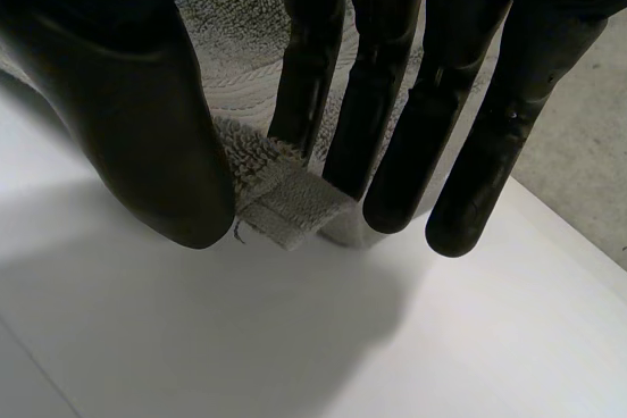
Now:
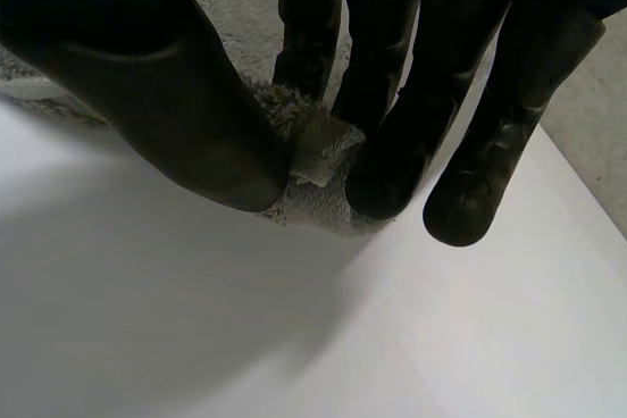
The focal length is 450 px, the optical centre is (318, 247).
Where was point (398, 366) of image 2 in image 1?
out of view
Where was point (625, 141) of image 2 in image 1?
out of view
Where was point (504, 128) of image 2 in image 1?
moved
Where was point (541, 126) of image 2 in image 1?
[540, 200]
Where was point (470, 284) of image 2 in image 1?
out of view
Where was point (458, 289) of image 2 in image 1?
out of view
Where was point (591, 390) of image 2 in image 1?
out of view
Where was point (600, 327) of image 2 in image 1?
out of view
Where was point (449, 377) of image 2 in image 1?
out of view
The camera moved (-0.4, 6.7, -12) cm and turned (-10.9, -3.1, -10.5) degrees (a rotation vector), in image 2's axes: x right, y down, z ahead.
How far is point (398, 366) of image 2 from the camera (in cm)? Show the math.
In image 1: out of view, so can't triangulate
Depth by eye ~ 18.5 cm
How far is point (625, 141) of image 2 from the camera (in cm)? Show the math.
In image 1: out of view, so can't triangulate
Depth by eye ~ 56.9 cm
